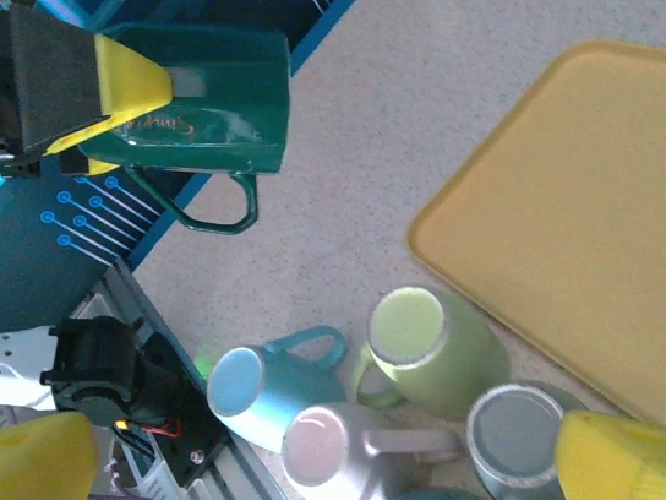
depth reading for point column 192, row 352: 56 cm.
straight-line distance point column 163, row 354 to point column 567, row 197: 46 cm.
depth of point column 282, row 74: 24 cm.
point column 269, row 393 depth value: 35 cm.
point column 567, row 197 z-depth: 41 cm.
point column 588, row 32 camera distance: 48 cm.
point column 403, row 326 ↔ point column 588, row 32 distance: 37 cm.
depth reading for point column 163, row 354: 56 cm.
